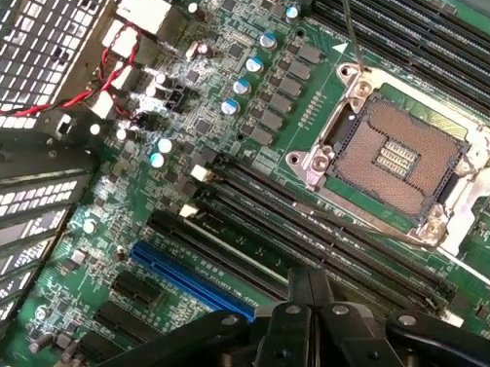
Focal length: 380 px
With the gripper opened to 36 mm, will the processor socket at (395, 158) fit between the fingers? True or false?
False.
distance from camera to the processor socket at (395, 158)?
8.2 in.
